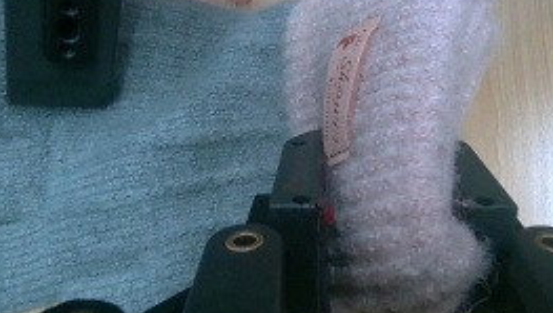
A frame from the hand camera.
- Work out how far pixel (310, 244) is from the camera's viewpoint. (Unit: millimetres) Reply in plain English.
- Pixel (310, 244) lies at roughly 72 millimetres from the camera.
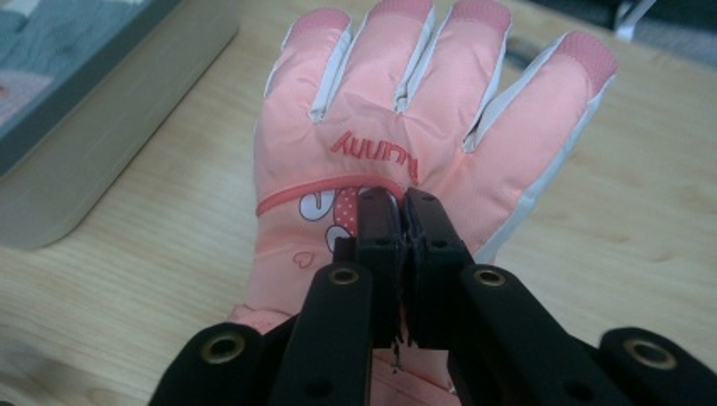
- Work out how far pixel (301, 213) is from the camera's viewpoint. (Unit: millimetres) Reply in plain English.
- Pixel (301, 213) lies at roughly 124 millimetres from the camera.
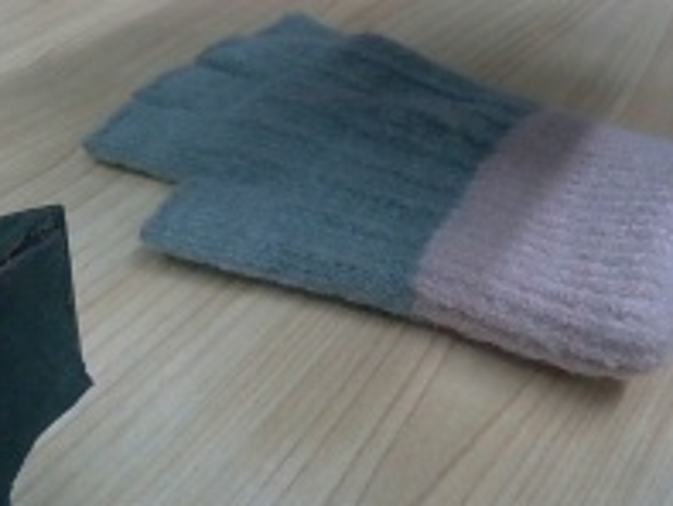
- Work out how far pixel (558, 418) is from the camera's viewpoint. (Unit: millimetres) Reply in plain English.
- Pixel (558, 418) lies at roughly 149 millimetres from the camera.
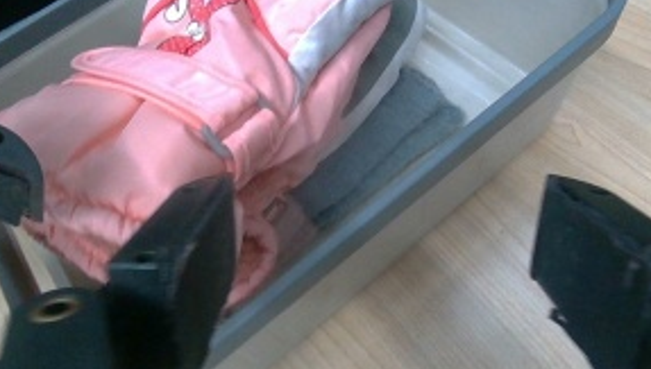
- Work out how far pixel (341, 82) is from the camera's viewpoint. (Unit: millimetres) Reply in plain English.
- Pixel (341, 82) lies at roughly 191 millimetres from the camera.
